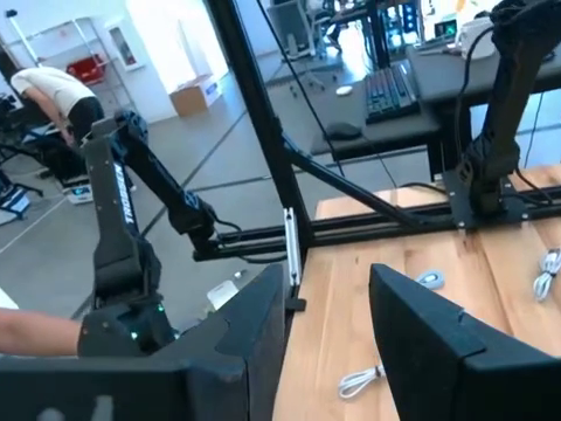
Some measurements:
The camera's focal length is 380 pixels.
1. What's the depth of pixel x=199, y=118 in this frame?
5.36 m
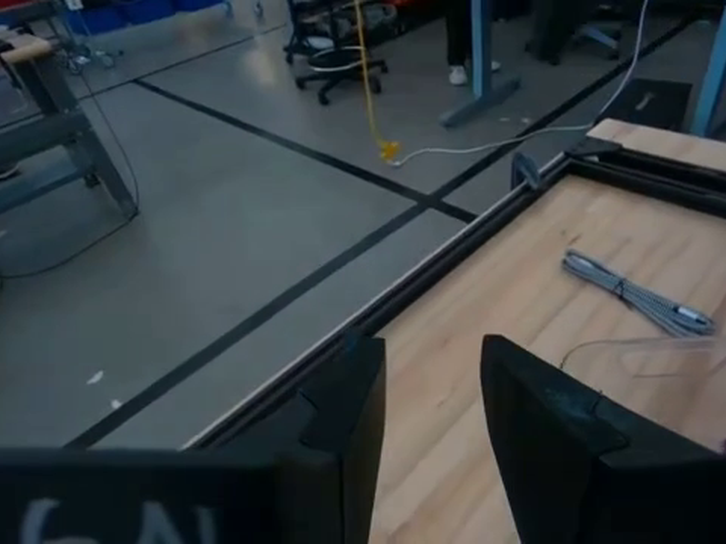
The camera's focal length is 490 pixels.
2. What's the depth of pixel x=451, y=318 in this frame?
0.51 m
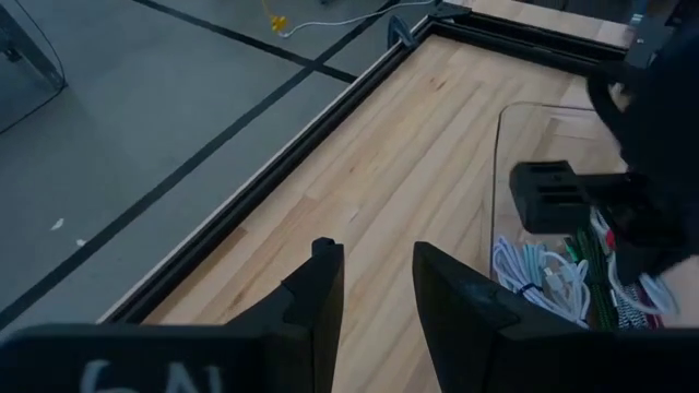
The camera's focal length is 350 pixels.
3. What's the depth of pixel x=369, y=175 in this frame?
0.45 m
